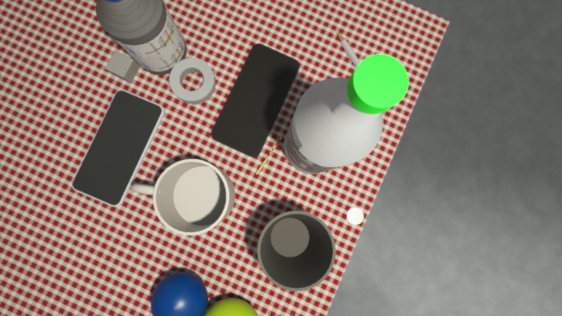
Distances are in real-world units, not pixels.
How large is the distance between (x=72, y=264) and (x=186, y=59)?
0.30 meters

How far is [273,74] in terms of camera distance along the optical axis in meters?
0.50

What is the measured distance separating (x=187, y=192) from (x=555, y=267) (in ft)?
5.09

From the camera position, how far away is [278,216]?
1.247 ft

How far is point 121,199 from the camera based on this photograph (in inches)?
18.68

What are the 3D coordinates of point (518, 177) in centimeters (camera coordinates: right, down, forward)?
(93.2, 7.4, 145.1)

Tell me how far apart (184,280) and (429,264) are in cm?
121.8

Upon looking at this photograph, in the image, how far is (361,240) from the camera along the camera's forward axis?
1.41m

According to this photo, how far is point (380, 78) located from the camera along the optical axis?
7.82 inches

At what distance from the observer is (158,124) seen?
19.19 inches

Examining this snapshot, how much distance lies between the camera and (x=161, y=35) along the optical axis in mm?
403

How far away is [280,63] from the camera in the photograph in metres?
0.50

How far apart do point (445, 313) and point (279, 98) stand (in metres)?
1.28

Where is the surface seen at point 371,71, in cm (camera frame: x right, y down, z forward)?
(4.9, -4.7, 19.9)

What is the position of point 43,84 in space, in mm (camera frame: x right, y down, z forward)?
(-323, -100, 490)

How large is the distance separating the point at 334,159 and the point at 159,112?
0.926 feet

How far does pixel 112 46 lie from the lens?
499 mm
